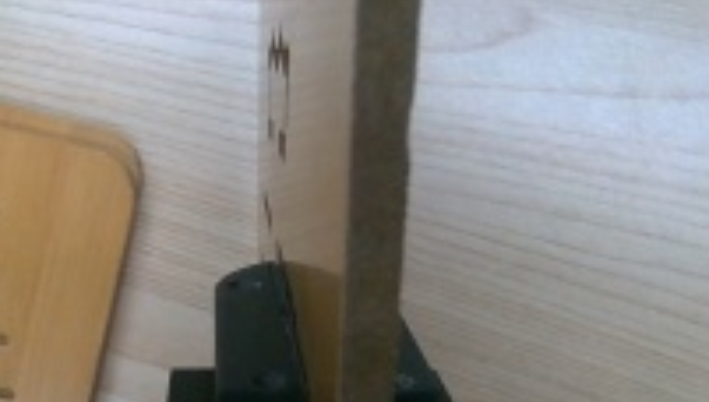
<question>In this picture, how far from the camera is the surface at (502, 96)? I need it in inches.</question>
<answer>It's roughly 8.0 in from the lens.</answer>
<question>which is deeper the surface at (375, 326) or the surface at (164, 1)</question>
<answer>The surface at (164, 1) lies farther out.</answer>
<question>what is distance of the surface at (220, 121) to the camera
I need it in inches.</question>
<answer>8.2 in or so.</answer>
